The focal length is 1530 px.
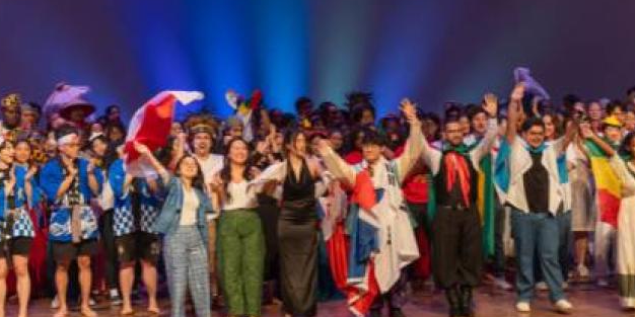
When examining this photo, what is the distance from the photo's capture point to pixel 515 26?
50.3 ft

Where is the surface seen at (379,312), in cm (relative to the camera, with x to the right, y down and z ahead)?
(40, 98, 974)

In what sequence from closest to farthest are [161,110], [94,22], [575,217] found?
[161,110] < [575,217] < [94,22]

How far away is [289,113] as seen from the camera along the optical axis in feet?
43.3

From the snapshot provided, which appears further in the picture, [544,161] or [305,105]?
[305,105]

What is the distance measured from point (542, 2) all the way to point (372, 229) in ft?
21.0

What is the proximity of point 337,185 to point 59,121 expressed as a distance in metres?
2.85

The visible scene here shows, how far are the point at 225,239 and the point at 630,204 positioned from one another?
103 inches

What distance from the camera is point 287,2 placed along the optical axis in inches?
586

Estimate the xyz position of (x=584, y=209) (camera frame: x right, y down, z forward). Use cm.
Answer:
(200, 38, 1145)

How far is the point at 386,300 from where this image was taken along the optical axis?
9962mm

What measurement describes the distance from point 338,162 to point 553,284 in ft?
5.44

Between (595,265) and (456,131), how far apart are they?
2.47m

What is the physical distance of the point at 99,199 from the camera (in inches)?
408

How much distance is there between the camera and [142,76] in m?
14.5

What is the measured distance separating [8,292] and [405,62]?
17.9 feet

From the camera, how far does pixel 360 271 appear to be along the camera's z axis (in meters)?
9.65

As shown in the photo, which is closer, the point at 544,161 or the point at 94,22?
the point at 544,161

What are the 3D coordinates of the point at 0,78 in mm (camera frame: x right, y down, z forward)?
(-2882, -727, 14061)

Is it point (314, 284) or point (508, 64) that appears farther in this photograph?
point (508, 64)

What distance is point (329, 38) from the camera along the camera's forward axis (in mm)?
15000

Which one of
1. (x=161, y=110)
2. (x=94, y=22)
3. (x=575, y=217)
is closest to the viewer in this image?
(x=161, y=110)

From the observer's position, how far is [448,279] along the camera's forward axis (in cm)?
984
